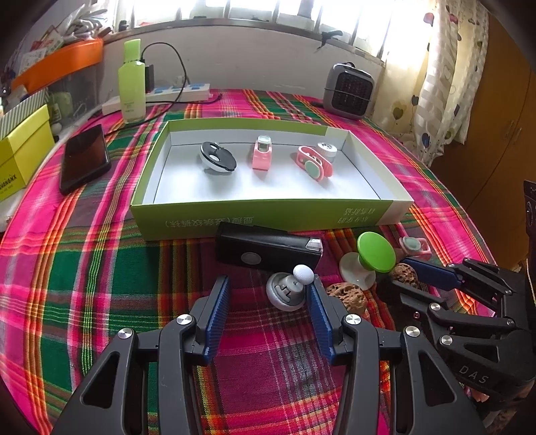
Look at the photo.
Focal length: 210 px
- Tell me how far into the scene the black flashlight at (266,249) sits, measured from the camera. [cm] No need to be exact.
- Maybe 12 cm.
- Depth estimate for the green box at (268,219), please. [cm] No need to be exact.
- The camera is 14 cm from the green box at (268,219).
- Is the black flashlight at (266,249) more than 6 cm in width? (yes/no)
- no
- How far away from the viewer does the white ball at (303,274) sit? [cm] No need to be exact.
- It's 11 cm away.
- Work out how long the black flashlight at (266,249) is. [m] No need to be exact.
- Roughly 0.06 m at its longest.
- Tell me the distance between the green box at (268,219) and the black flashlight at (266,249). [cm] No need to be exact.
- It comes to 3 cm.
